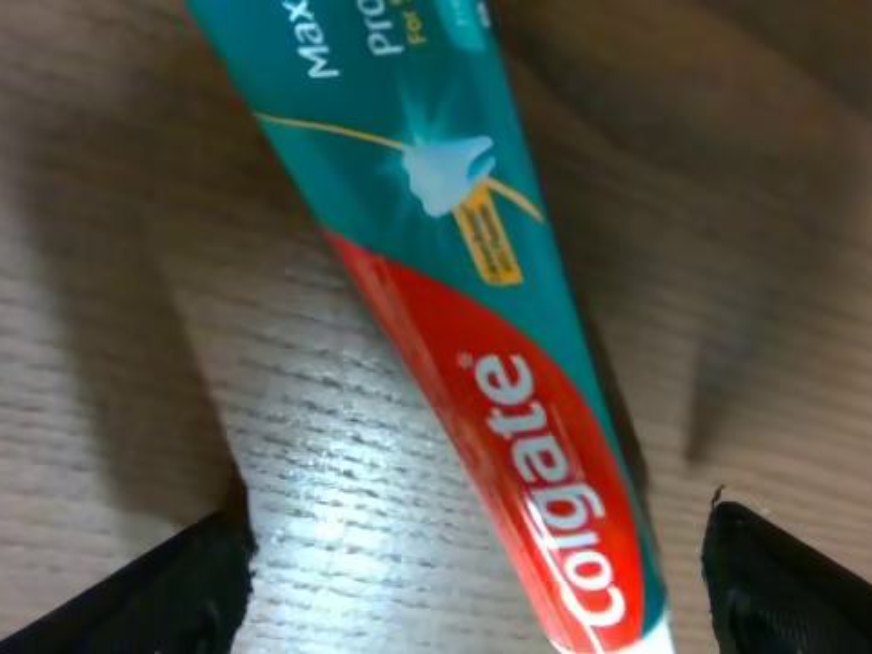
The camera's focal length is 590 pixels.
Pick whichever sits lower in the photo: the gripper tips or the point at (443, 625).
the point at (443, 625)

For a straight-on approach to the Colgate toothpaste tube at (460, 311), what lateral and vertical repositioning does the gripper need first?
right: 1 mm / up: 43 mm

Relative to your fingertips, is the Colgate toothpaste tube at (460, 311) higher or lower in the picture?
higher

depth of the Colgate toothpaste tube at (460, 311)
~69 mm

